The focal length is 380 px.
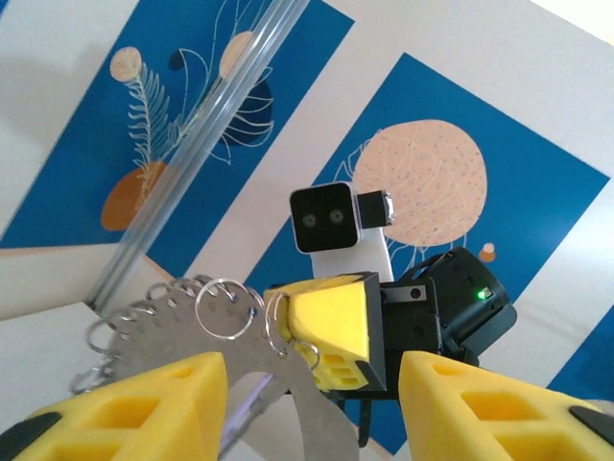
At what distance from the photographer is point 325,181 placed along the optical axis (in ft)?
2.368

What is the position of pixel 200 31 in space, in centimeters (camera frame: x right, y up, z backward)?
(-17.0, 31.4, -59.2)

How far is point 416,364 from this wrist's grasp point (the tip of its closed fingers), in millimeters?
26

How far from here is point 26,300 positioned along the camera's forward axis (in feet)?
2.061

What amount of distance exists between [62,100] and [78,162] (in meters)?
0.107

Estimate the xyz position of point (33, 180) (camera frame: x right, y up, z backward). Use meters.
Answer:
(-0.366, 0.066, -0.497)

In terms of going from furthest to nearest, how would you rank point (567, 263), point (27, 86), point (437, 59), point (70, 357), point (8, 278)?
point (437, 59)
point (567, 263)
point (70, 357)
point (8, 278)
point (27, 86)

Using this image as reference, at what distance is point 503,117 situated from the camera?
2.178 ft

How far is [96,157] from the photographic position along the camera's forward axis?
56.8 centimetres

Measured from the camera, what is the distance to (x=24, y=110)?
1.418ft

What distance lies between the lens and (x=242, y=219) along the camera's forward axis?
0.752 meters

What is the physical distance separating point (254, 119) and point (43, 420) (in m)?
0.734

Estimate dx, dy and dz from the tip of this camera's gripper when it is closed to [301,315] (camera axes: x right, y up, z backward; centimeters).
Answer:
(-0.4, 0.1, -5.6)

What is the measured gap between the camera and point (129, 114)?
0.574 metres

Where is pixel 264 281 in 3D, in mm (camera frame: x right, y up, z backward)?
(-85, -102, -742)

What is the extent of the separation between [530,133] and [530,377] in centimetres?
42.5

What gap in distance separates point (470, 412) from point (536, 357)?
717mm

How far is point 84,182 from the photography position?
22.86 inches

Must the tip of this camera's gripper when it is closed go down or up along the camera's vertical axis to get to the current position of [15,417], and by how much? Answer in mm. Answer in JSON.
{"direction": "down", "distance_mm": 199}

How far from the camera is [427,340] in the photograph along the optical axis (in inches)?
7.91

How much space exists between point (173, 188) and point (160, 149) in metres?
0.094

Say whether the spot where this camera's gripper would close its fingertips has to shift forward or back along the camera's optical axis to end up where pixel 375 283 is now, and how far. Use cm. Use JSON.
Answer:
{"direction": "forward", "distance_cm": 9.7}

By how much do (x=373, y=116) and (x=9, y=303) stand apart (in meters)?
0.695

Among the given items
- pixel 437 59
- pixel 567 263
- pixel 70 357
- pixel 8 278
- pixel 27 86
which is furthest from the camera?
pixel 437 59

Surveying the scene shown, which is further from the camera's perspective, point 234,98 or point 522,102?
point 234,98

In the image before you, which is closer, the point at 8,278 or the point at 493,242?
the point at 8,278

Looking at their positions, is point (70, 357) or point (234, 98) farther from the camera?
point (234, 98)
